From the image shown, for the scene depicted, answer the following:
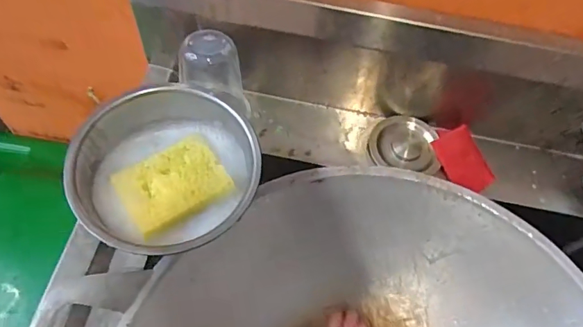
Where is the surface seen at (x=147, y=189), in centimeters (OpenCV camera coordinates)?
(-14.3, 2.6, 45.8)

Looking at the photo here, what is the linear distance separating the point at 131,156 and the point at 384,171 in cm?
28.1

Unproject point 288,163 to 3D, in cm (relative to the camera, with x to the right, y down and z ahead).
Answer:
(-0.4, 0.0, 54.1)

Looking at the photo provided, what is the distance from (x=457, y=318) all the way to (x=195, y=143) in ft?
1.221

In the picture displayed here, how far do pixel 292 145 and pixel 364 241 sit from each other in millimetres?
148

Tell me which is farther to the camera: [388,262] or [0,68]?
[0,68]

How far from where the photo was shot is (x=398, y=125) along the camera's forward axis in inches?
21.73

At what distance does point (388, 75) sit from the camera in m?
0.566

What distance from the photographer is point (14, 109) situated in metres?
0.802

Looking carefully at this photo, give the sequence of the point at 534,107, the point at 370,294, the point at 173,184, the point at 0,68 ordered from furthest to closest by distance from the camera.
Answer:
the point at 0,68 → the point at 370,294 → the point at 534,107 → the point at 173,184

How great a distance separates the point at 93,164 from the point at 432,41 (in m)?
0.390

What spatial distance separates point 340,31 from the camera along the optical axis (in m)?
0.541

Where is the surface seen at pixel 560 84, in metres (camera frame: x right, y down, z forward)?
(0.286, -0.084, 0.491)

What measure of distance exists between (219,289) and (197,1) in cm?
30.8

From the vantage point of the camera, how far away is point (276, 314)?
1.780 ft

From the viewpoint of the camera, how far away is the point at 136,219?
1.464 feet

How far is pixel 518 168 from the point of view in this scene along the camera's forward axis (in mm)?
563

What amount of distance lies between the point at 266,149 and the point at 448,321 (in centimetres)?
30.3

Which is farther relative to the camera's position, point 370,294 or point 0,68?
point 0,68

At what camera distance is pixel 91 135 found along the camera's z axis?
0.461 meters

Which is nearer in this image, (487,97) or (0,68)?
(487,97)

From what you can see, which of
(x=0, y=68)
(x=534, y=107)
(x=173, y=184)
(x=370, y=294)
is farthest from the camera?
(x=0, y=68)

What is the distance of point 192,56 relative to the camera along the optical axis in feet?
1.571
